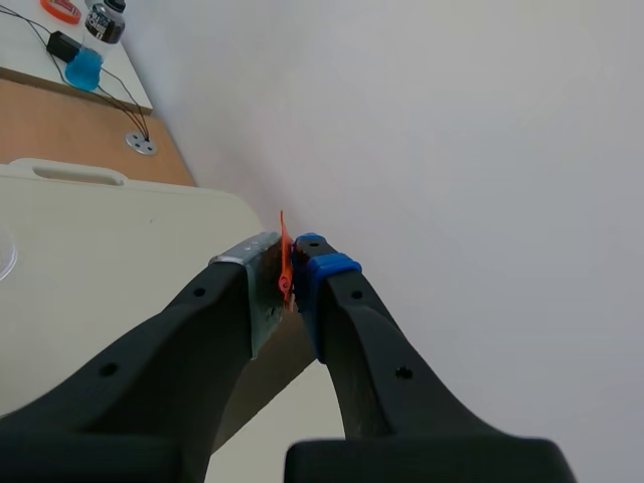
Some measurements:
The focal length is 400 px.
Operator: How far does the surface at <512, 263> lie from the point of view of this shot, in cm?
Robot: Somewhere near 57.8 cm.
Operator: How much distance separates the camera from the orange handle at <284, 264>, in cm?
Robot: Somewhere near 12.6 cm.
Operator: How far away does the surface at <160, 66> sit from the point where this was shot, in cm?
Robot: Close to 106.2 cm.
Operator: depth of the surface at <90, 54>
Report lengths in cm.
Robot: About 87.6 cm from the camera.
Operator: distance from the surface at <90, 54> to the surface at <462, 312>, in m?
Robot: 0.954 m
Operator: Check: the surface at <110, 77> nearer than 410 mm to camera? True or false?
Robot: False.
